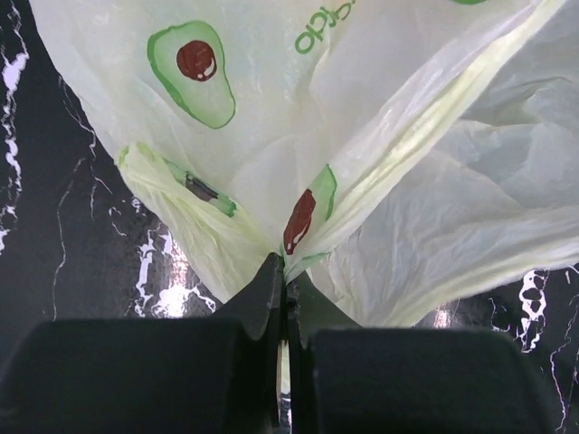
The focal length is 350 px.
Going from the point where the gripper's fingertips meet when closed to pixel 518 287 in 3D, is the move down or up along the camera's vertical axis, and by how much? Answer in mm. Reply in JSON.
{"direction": "down", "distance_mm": 38}

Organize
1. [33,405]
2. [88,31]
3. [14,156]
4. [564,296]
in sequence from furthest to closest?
[564,296] > [14,156] > [88,31] > [33,405]

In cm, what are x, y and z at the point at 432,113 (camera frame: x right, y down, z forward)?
(5.4, -4.1, 13.3)

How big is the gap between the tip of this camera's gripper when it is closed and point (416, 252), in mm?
155

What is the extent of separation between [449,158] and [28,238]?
1.042 ft

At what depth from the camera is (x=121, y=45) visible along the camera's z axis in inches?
8.82

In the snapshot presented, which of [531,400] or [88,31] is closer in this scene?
[531,400]

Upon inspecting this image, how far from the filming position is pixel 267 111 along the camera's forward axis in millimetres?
246

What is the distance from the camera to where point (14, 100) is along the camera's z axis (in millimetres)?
249

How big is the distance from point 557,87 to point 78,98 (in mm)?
345

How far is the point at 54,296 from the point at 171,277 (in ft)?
0.28

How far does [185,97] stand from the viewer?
0.23 m

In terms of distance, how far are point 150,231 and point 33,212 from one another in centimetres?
8.4

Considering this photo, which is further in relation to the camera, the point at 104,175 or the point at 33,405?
the point at 104,175

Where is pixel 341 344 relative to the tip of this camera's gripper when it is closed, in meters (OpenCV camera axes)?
(0.007, -0.007, -0.115)

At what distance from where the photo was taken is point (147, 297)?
0.27 meters

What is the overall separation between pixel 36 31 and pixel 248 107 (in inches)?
6.39

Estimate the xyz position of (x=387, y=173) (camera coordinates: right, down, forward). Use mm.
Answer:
(37, -18, 135)

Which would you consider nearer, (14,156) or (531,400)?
(531,400)

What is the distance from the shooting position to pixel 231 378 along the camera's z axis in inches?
1.35

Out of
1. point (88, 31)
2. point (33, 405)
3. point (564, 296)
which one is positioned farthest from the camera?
point (564, 296)

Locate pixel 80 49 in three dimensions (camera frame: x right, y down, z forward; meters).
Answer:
(-0.136, -0.111, 0.225)

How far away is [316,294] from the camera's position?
0.343ft

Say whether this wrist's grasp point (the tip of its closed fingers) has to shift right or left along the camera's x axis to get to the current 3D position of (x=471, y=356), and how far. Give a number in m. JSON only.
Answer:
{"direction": "right", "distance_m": 0.019}

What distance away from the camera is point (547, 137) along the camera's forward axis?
256mm

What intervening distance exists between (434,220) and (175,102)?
8.02 inches

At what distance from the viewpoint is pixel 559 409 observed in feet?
0.99
